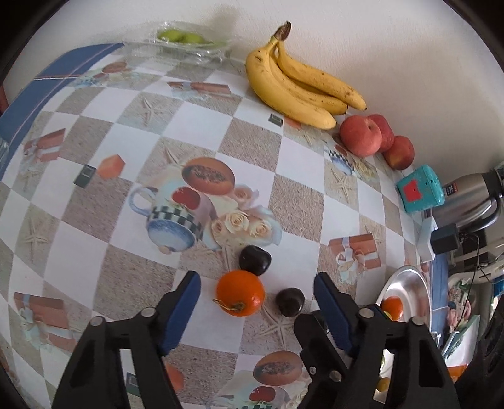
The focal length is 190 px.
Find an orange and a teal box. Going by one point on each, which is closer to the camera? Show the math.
Orange: at (240, 294), depth ≈ 12.8 cm
Teal box: at (420, 189), depth ≈ 26.5 cm
Compare the depths: 12.8 < 26.5
Answer: orange
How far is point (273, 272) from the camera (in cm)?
17.5
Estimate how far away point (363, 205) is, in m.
0.250
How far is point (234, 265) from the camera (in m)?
0.166
